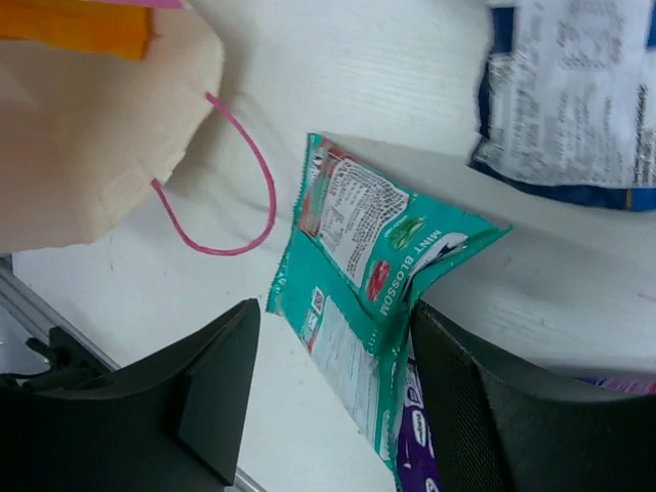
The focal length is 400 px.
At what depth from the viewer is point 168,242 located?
373 millimetres

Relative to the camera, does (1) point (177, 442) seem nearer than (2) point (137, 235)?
Yes

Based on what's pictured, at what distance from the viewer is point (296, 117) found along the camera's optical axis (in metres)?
0.272

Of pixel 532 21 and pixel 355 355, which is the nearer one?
pixel 532 21

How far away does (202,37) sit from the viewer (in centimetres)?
27.2

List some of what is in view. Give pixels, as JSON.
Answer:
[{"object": "cord handle", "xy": [241, 195]}, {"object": "orange packet", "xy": [77, 29]}]

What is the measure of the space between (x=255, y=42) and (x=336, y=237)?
163 mm

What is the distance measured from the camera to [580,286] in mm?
196

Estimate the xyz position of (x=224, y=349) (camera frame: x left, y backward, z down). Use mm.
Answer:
(29, -103, 25)

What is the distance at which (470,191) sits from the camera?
218 mm

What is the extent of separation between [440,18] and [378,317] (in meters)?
0.161

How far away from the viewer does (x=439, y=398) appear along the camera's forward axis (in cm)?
10.6

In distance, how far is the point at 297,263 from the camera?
0.829 feet

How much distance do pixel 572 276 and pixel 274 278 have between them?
0.595ft

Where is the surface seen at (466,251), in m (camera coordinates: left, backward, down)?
(-0.050, -0.155, 0.000)

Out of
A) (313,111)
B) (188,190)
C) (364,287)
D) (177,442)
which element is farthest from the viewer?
(188,190)

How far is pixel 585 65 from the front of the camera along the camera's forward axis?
145 mm

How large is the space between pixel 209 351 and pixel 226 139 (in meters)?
0.251
